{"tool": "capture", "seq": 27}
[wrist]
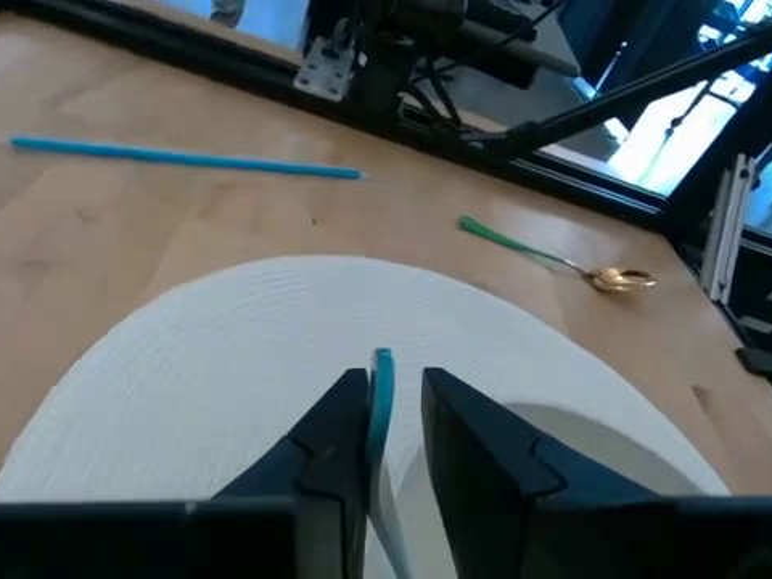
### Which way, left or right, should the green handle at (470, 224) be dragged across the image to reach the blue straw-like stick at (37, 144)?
Left.

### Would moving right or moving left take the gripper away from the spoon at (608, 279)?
Left.

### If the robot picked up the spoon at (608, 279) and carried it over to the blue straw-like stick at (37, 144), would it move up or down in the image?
Up.

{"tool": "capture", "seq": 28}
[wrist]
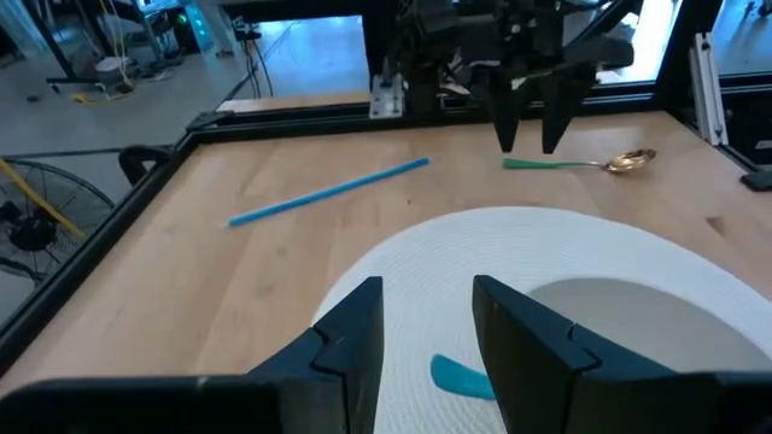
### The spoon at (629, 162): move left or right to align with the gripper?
Left.

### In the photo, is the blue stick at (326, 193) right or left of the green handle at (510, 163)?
Left.

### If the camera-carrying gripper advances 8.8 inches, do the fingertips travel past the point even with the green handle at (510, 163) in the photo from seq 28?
No.

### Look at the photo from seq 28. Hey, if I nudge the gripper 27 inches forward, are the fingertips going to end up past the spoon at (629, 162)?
Yes.

